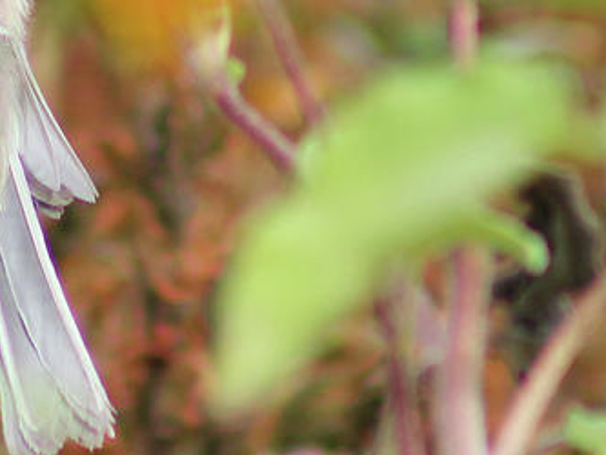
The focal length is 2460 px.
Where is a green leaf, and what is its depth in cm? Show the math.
Position in the image: (379, 206)
Endpoints: (215, 355), (543, 60)
Apparent size = √((543 − 215)² + (355 − 60)²) = 441 px
Real size ≈ 5.9 cm
Depth = focal length × real size / apparent size = 2460 × 5.9 / 441 = 32.9 cm
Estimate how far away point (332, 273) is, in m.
0.321
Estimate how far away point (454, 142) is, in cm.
32.9
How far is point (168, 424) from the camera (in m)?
0.638
